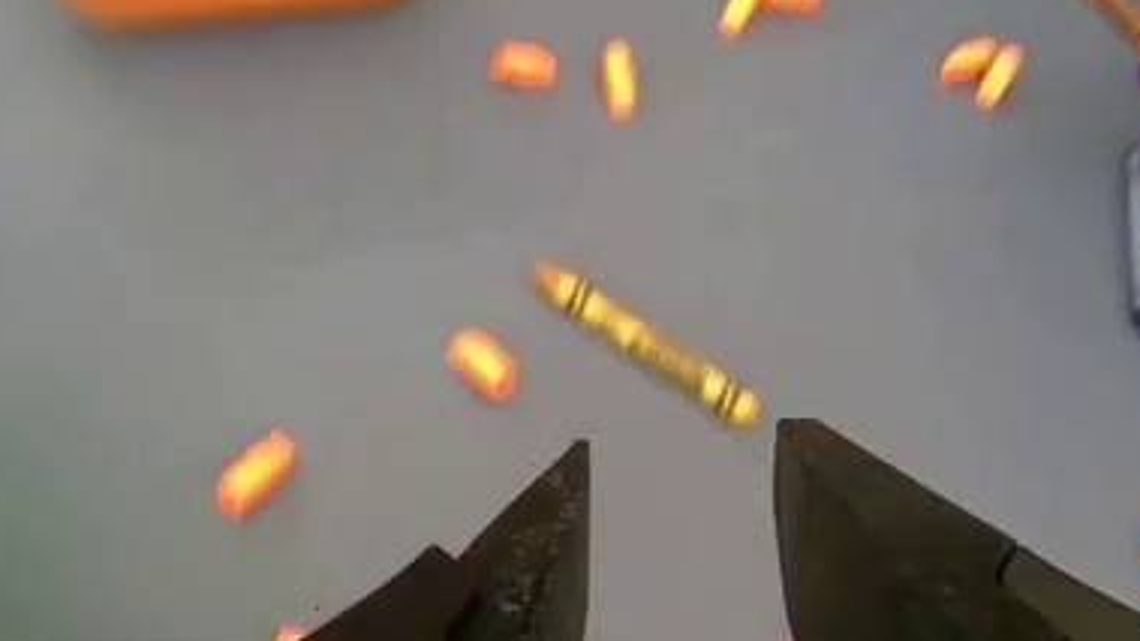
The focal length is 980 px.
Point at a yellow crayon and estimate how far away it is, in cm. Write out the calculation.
Pixel: (563, 287)
Edge pixels: (533, 268), (757, 420)
Size in pixels = √((757 - 533)² + (420 - 268)²) = 271 px
Real size ≈ 9.3 cm
Depth = focal length · real size / size in pixels = 980 · 9.3 / 271 = 33.6 cm
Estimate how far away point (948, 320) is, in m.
0.362
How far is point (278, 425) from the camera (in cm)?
30.5
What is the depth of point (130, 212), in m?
0.333
